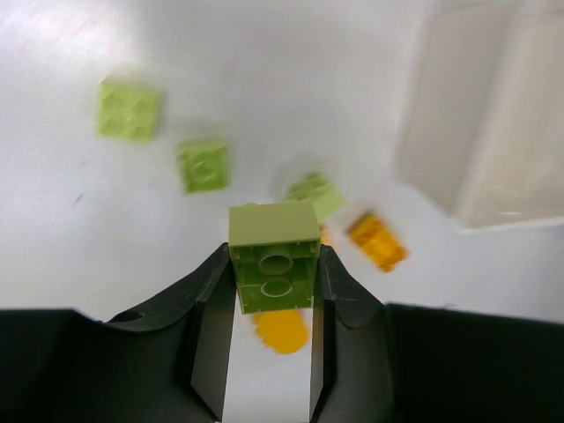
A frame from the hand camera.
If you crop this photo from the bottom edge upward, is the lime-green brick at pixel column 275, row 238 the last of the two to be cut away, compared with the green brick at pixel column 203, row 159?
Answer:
No.
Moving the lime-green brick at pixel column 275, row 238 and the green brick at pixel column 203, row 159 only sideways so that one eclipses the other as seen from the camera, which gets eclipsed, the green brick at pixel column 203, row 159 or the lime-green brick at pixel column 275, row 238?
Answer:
The green brick.
